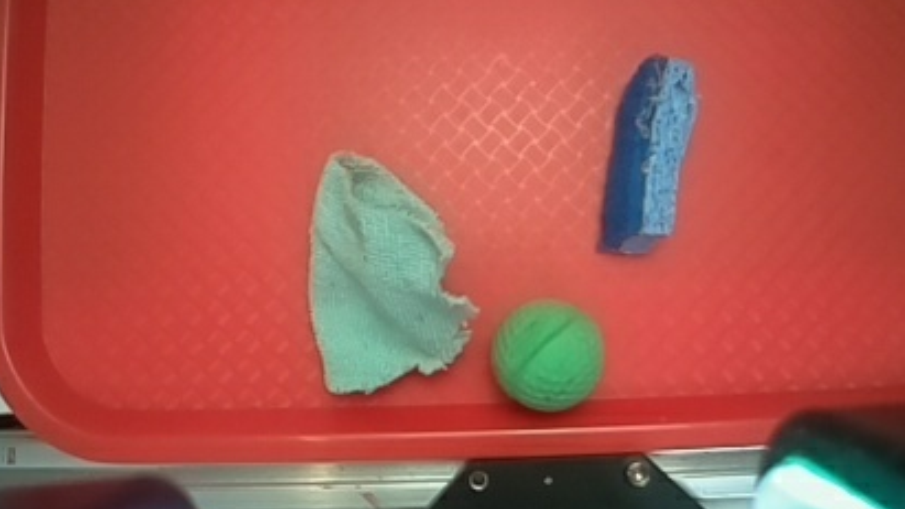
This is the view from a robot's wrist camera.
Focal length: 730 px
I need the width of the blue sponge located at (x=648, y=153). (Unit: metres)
0.027 m
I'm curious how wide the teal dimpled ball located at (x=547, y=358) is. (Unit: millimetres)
40 mm
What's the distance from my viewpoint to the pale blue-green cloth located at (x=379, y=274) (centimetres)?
23.5 cm
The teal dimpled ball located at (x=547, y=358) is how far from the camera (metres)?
0.252 m
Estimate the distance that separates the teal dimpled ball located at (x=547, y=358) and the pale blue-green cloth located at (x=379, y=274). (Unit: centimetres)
6.4 cm
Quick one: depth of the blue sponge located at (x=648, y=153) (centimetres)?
25.8 cm
